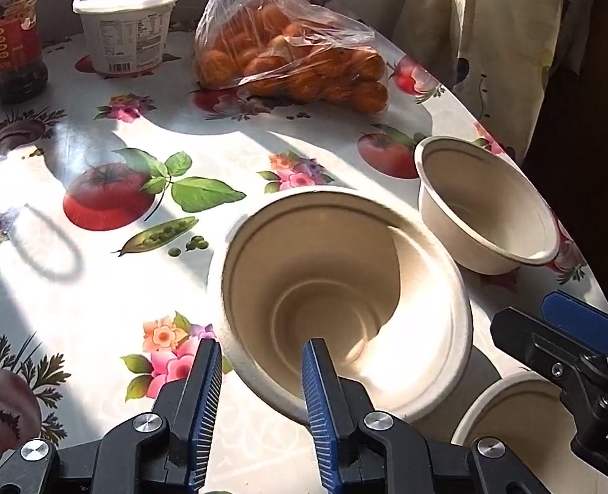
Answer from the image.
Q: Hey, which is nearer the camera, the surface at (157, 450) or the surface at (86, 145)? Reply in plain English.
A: I'd say the surface at (157, 450).
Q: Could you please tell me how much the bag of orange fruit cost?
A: I'm sorry, but I can't tell its price from the photo.
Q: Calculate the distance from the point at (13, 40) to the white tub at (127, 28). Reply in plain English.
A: It's about 0.120 m.
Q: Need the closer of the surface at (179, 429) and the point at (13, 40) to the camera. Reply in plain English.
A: Closer: the surface at (179, 429)
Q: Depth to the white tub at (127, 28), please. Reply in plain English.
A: Around 0.301 m.
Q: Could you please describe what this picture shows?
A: A black gripper reaches towards beige bowls on a sunlit table with a white cloth patterned with flowers and vegetables, with a plastic bag of orange fruit, a white tub and a dark jar with a red label towards the back.
